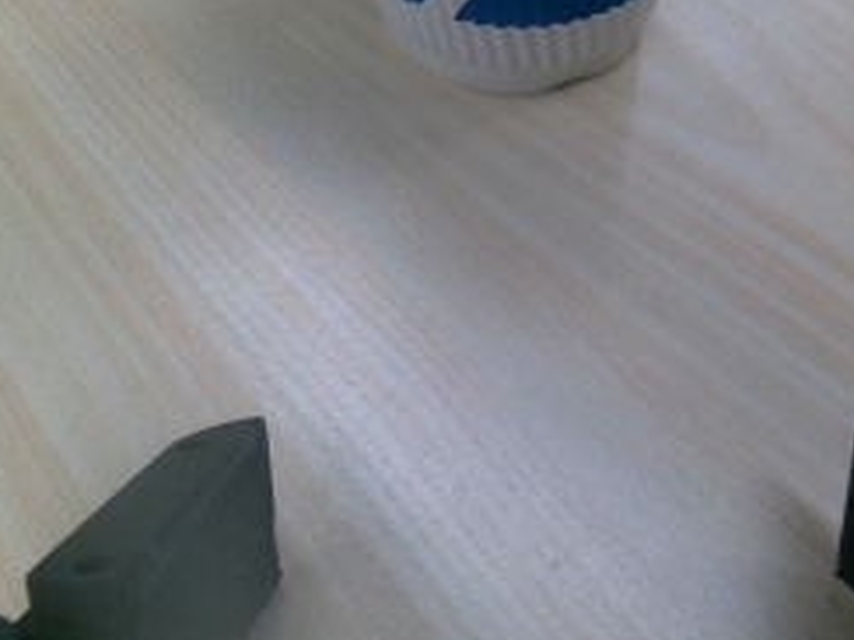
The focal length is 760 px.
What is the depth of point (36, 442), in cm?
11.4
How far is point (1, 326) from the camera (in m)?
0.124
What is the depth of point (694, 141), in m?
0.147
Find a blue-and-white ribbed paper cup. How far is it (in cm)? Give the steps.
Pixel: (516, 43)
Edge pixels: (400, 43), (631, 43)
Span in pixels = 631 − 400 = 231 px
True span ≈ 4.6 cm
Distance = focal length × true span / span in pixels = 760 × 4.6 / 231 = 15.1 cm
